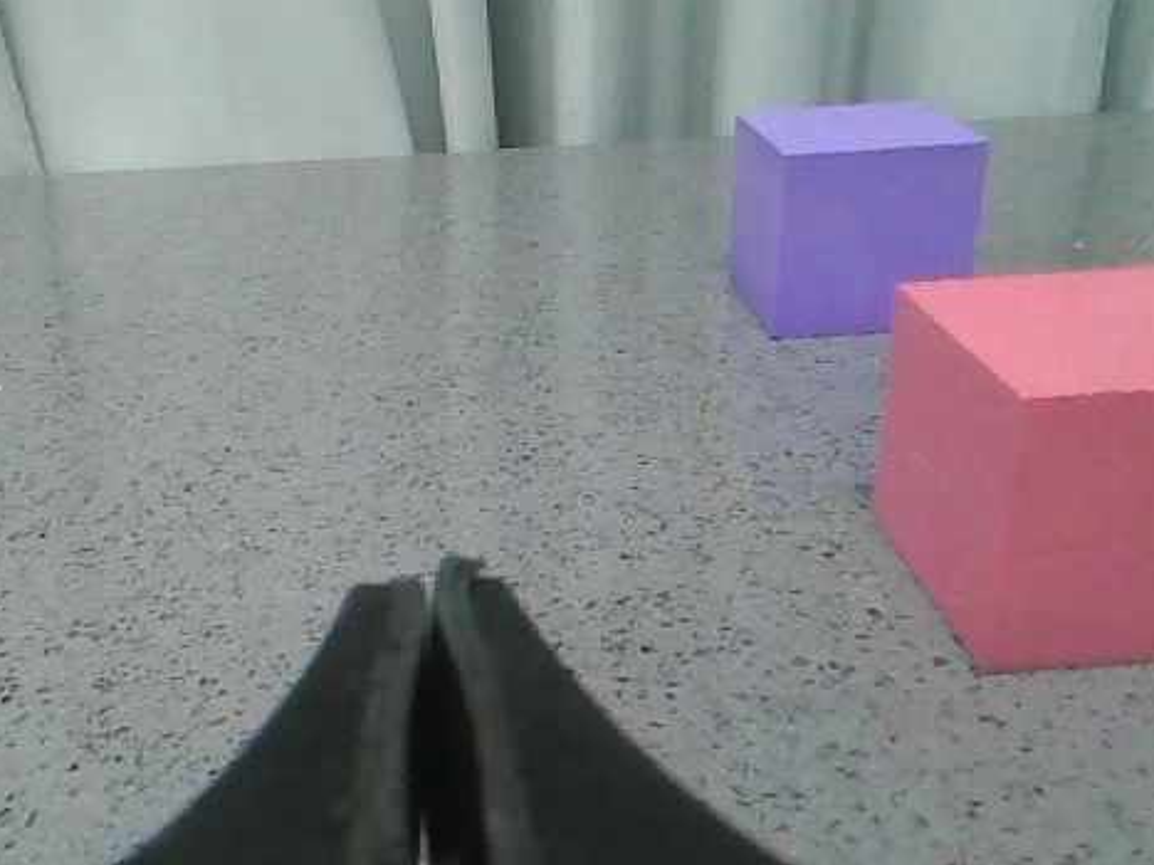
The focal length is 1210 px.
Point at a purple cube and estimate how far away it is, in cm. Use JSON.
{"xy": [856, 198], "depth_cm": 36.4}
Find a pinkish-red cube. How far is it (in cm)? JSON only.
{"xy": [1044, 488], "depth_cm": 21.7}
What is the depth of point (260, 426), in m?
0.35
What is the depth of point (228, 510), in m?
0.31
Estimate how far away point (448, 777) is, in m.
0.10
